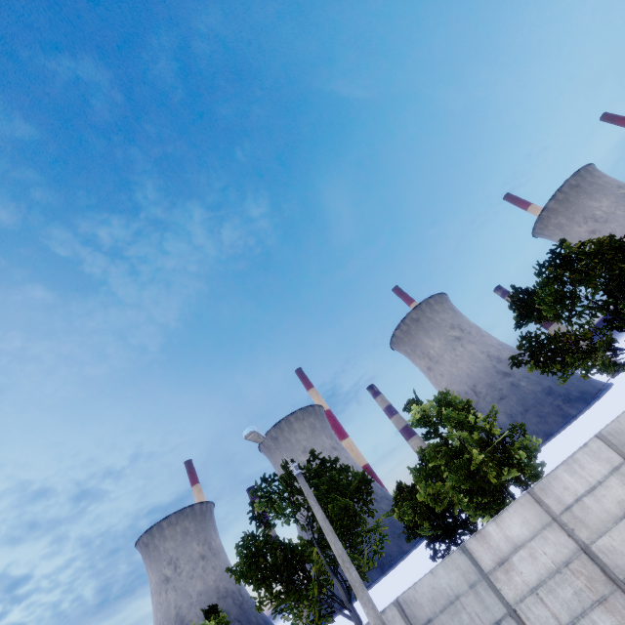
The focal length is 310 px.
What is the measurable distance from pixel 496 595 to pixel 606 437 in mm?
6087

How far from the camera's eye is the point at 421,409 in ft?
51.2

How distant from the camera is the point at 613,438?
10133 millimetres

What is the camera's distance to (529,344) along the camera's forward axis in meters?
14.8

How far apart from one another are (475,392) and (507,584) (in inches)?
3064

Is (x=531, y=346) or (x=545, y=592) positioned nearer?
(x=545, y=592)

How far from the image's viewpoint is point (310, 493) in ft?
38.2

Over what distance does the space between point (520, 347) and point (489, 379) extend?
2770 inches

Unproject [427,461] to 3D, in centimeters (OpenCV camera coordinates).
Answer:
(585, 759, 1593)

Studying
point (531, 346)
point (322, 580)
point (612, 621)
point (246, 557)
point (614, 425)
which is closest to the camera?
point (612, 621)

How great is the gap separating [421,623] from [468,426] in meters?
7.13

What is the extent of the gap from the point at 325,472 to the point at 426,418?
5.93m

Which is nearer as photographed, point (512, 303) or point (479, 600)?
point (479, 600)

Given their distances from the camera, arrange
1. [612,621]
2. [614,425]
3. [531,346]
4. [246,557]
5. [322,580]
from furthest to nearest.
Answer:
[322,580], [531,346], [246,557], [614,425], [612,621]

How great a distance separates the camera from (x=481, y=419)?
13.2 metres

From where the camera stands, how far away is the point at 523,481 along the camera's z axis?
11711 millimetres

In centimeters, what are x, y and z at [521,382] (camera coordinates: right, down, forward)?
(4897, 1632, 7306)

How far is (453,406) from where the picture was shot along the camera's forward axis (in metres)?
14.0

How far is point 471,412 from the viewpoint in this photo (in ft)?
45.5

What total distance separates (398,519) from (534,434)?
221ft

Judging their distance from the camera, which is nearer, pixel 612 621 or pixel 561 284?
pixel 612 621

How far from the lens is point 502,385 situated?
245 ft

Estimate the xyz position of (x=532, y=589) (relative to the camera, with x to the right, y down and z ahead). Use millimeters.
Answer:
(6612, 8313, 9383)
